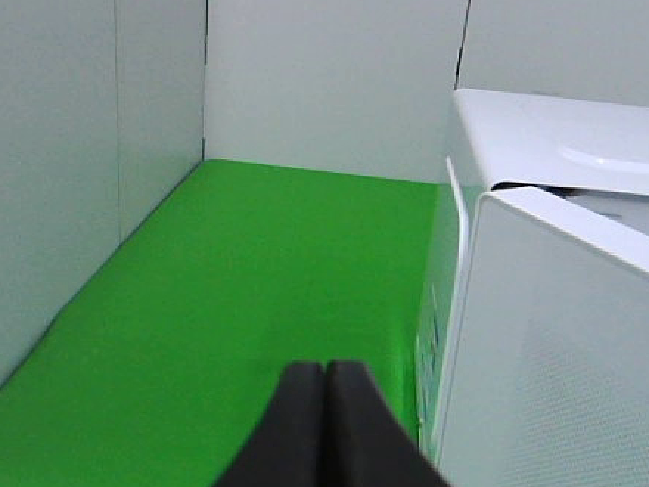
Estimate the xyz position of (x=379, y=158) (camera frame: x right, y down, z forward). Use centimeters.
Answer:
(8.5, -13.0, 110.8)

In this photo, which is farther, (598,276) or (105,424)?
(105,424)

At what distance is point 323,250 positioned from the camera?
0.881m

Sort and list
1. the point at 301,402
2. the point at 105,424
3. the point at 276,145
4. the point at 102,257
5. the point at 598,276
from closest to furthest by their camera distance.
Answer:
1. the point at 301,402
2. the point at 598,276
3. the point at 105,424
4. the point at 102,257
5. the point at 276,145

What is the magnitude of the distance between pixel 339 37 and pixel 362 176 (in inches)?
8.71

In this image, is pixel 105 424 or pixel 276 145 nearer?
pixel 105 424

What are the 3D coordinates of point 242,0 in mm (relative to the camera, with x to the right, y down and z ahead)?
(-116, -344, 1026)

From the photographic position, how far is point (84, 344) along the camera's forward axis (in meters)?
0.660

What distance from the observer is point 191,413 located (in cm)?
57.9

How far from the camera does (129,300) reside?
2.426 ft

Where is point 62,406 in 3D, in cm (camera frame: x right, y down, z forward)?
(-20.5, 12.7, 57.7)

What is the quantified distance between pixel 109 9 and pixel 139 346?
32.7 centimetres

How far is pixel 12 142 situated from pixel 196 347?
0.237 m

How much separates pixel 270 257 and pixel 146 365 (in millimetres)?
252

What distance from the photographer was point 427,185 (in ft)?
3.708

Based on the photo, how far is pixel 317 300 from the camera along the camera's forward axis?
0.764 m

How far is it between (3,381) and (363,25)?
674 millimetres

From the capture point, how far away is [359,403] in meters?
0.101

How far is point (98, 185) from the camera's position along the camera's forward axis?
744mm

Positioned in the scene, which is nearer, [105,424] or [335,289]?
[105,424]

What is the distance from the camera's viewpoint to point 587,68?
3.331 ft

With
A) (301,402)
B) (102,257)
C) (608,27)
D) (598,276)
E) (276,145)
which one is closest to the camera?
(301,402)

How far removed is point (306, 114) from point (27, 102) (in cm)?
56.2
